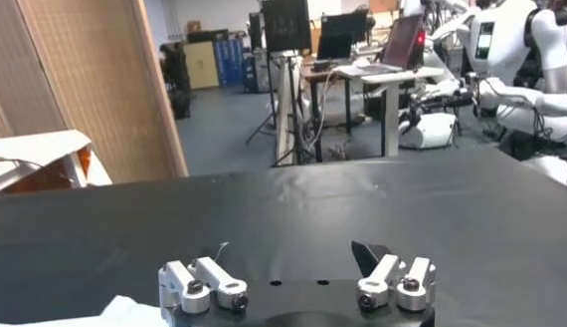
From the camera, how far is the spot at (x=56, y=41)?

63.8 inches

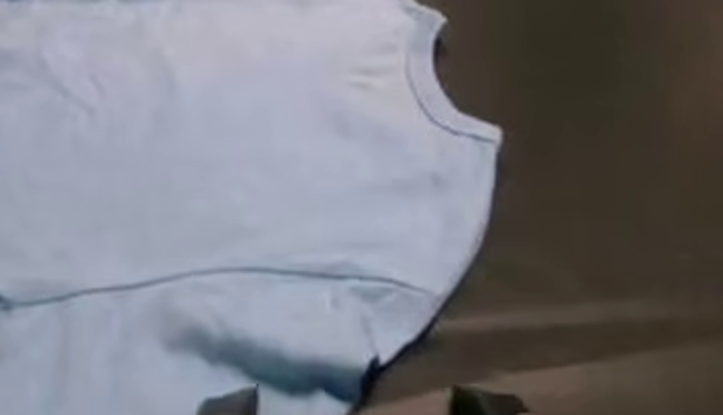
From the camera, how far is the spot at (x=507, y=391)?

9.6 inches

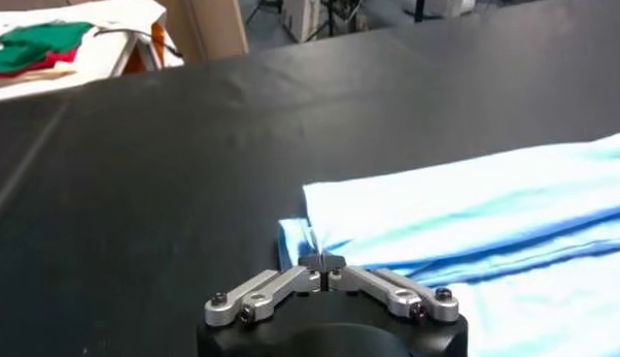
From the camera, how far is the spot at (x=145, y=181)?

13.7 inches

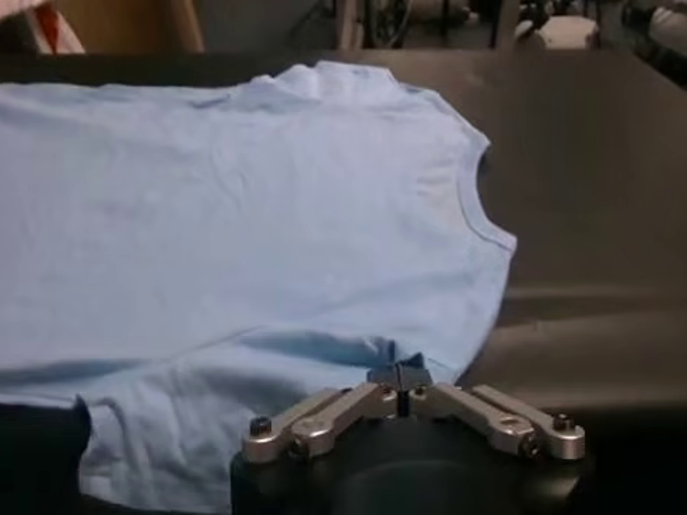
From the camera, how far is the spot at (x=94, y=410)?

9.9 inches

